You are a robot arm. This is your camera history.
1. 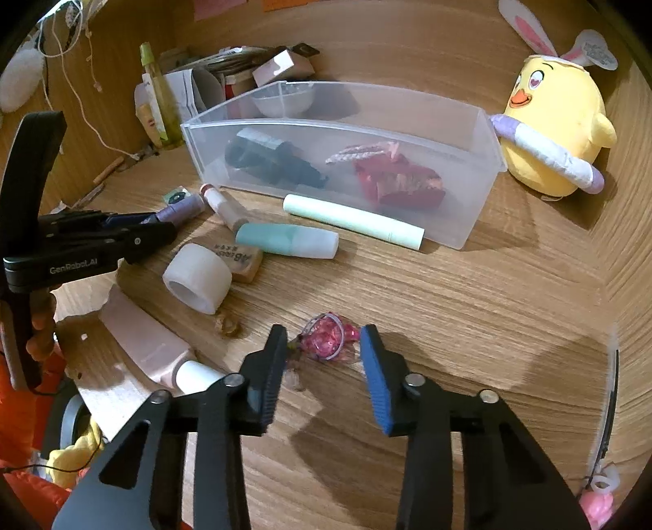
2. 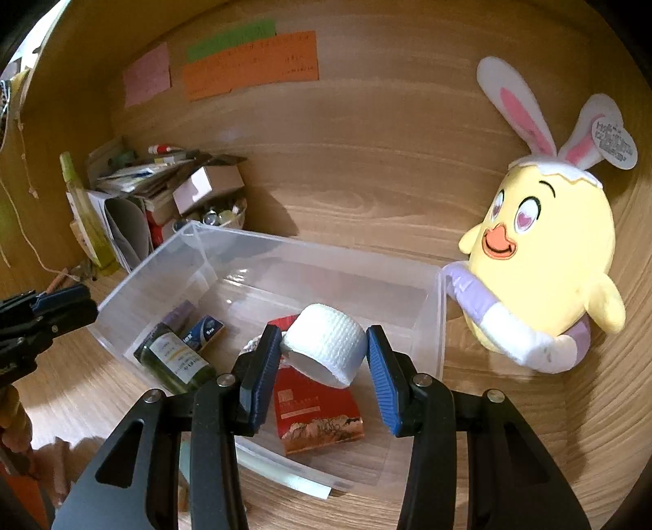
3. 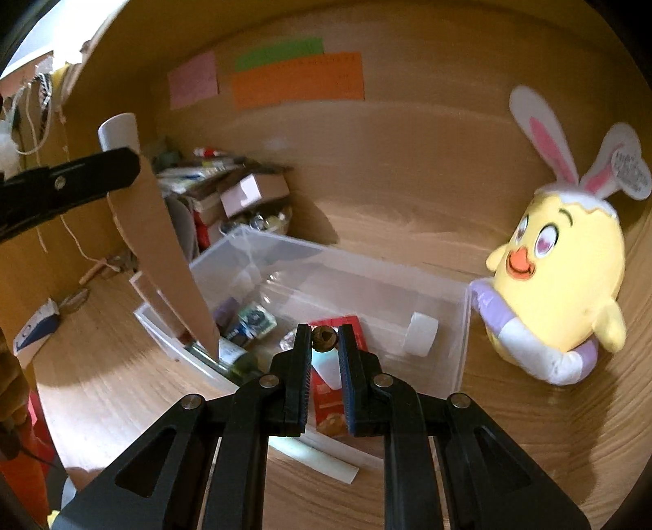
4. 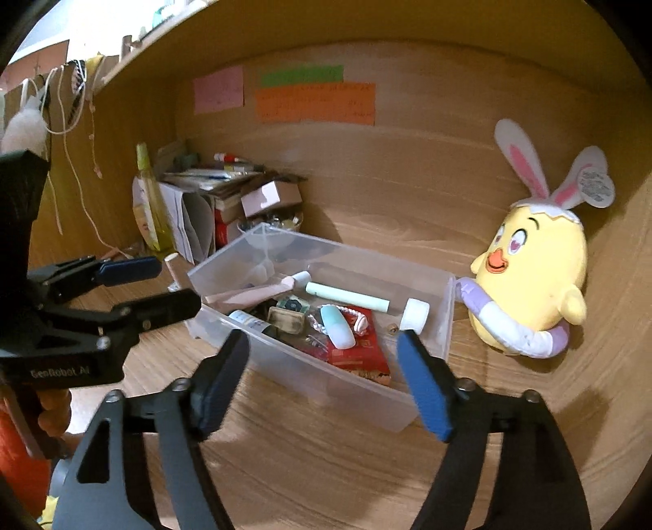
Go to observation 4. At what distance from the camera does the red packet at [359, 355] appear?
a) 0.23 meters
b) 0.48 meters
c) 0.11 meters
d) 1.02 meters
a) 0.23 meters
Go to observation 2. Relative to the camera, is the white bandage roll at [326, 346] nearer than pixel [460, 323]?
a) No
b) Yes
b) Yes
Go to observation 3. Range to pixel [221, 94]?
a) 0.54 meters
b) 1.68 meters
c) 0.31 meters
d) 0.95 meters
c) 0.31 meters
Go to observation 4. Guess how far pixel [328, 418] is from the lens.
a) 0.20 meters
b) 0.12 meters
a) 0.20 meters
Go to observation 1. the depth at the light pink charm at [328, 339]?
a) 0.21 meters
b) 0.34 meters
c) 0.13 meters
c) 0.13 meters
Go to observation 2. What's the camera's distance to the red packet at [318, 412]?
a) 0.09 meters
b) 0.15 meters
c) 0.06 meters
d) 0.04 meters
b) 0.15 meters
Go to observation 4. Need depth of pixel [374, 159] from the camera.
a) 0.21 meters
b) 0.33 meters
b) 0.33 meters
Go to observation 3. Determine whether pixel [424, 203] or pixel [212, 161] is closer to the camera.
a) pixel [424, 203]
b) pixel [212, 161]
a) pixel [424, 203]
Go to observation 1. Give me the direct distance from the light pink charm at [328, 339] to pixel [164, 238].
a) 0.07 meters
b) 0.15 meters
b) 0.15 meters
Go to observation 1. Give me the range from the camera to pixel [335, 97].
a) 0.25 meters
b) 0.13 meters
a) 0.25 meters
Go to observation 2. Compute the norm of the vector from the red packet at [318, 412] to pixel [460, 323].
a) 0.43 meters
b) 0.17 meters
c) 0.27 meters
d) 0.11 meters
b) 0.17 meters
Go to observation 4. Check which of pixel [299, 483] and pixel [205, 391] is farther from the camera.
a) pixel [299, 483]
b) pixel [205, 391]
a) pixel [299, 483]
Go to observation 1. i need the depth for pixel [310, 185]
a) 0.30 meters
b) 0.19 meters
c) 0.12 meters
b) 0.19 meters
